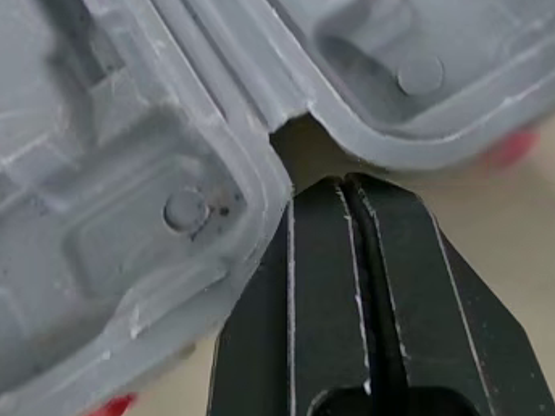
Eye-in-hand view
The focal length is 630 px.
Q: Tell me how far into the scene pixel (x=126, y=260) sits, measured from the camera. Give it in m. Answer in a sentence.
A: Measured from the camera, pixel (x=126, y=260) is 0.108 m away.
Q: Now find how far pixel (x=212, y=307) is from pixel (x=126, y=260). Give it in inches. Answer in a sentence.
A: The distance of pixel (x=126, y=260) from pixel (x=212, y=307) is about 1.0 in.
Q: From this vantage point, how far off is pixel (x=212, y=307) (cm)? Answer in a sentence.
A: The distance from the camera to pixel (x=212, y=307) is 8.9 cm.
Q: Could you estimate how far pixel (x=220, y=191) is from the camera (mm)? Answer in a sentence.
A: From the viewpoint of this photo, pixel (x=220, y=191) is 103 mm away.
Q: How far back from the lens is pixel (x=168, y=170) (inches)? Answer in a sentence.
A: The depth of pixel (x=168, y=170) is 4.3 in.
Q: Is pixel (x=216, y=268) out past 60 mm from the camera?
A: Yes
